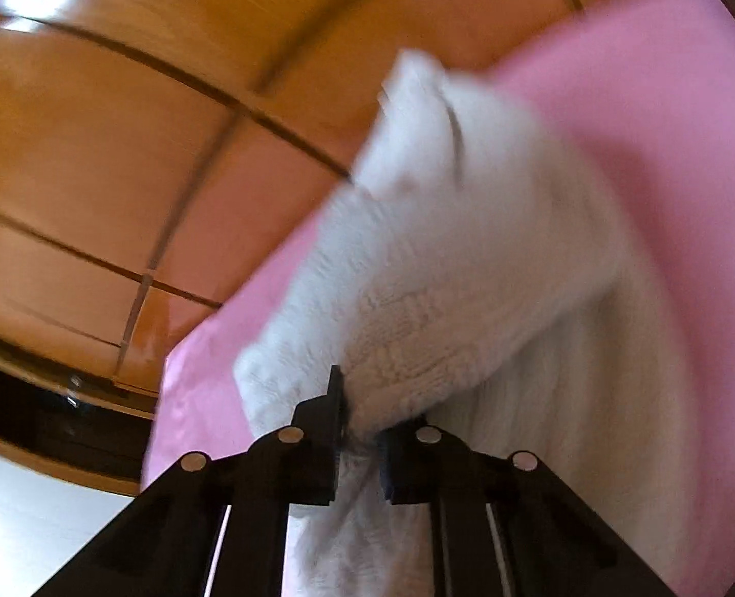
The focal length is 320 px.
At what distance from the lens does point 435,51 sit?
0.283 metres

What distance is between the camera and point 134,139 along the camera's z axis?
300 millimetres

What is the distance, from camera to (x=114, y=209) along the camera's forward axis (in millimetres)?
377

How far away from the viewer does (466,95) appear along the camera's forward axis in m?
0.195

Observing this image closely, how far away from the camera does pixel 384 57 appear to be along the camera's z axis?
11.30 inches

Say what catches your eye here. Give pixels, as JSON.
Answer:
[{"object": "sweater", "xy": [447, 272]}, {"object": "dark open shelf", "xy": [48, 416]}]

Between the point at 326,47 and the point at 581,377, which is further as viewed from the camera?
the point at 326,47

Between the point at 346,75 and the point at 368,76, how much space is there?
0.027 meters

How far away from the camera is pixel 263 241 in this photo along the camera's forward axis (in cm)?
49.6

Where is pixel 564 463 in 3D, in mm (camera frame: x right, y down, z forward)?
(86, 71, 104)

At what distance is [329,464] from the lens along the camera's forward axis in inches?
2.87

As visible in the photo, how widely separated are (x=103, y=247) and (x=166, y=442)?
38.8cm

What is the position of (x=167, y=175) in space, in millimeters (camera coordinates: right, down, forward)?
(-285, -176, 361)

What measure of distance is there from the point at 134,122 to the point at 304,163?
0.250 meters

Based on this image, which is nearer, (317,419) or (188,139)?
(317,419)

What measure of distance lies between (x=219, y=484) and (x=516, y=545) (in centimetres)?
7.2

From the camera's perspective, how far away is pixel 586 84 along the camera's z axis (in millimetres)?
151

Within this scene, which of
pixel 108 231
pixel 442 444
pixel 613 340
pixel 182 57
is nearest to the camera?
pixel 442 444
